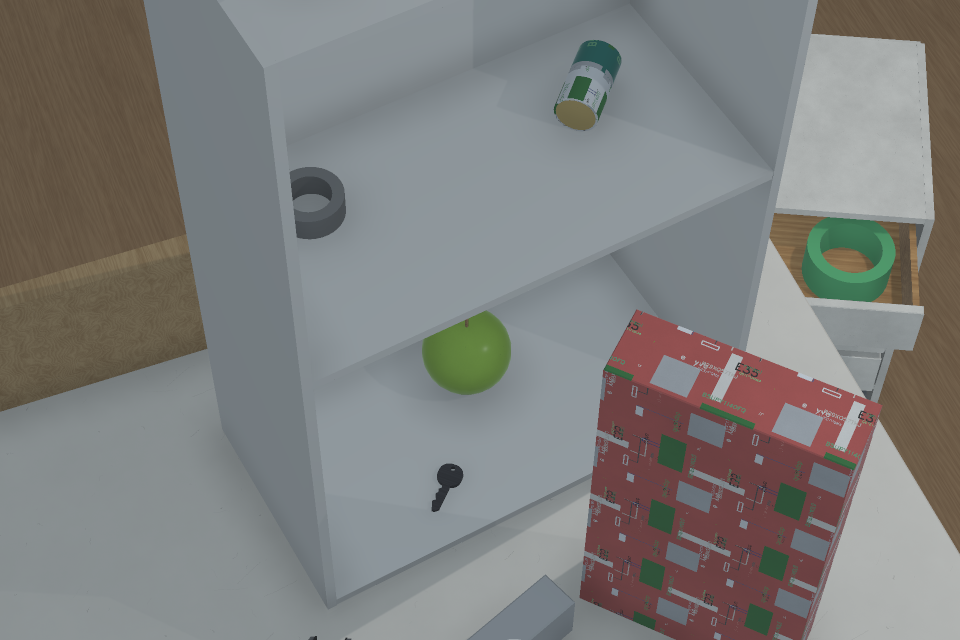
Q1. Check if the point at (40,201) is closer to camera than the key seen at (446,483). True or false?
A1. False.

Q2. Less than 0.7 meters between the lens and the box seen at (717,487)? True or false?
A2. False.

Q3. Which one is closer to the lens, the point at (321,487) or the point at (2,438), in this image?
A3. The point at (321,487).

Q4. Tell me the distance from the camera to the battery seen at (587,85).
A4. 1.39 meters.

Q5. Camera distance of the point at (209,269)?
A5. 1.39 meters.

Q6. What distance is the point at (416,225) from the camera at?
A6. 1.36 meters.

